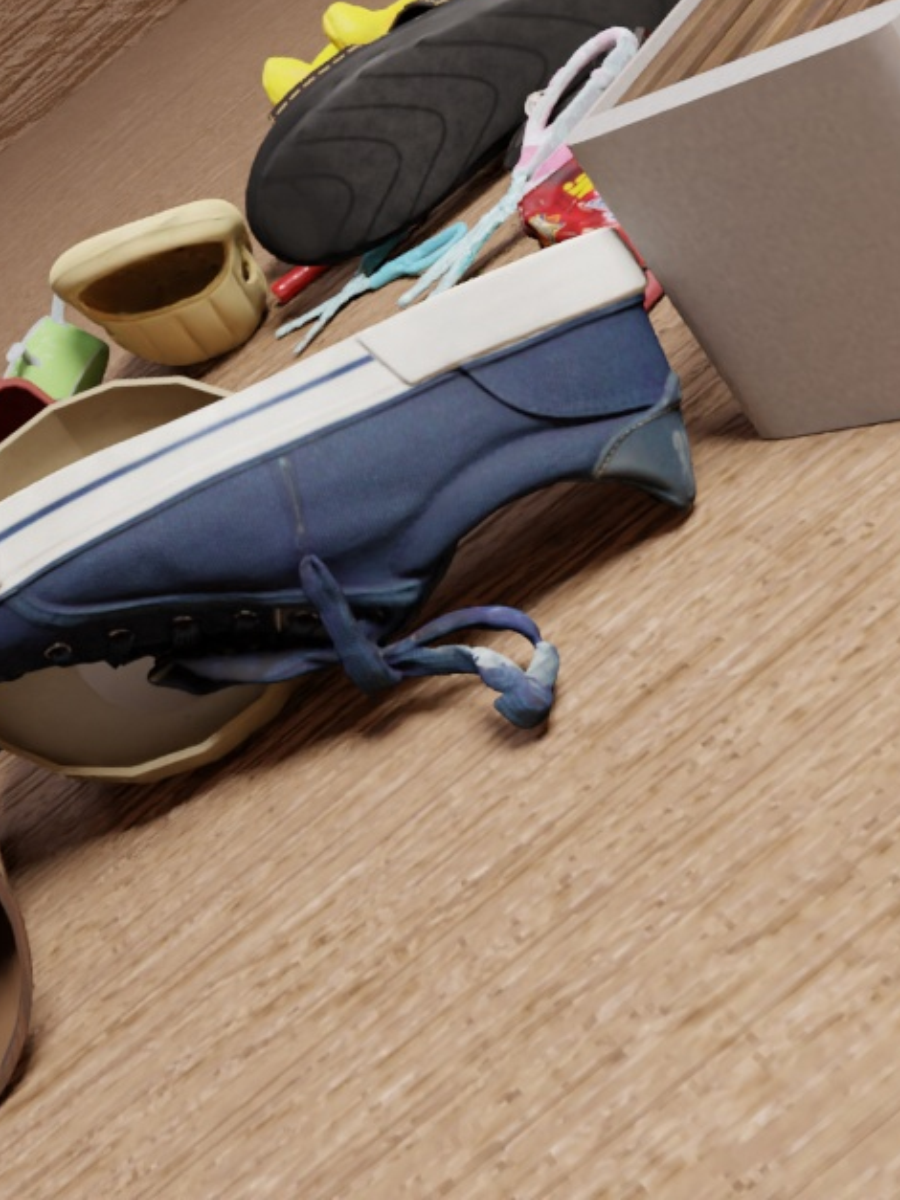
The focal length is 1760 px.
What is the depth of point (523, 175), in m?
0.834
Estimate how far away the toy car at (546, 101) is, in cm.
87.4
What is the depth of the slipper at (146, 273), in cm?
102.6
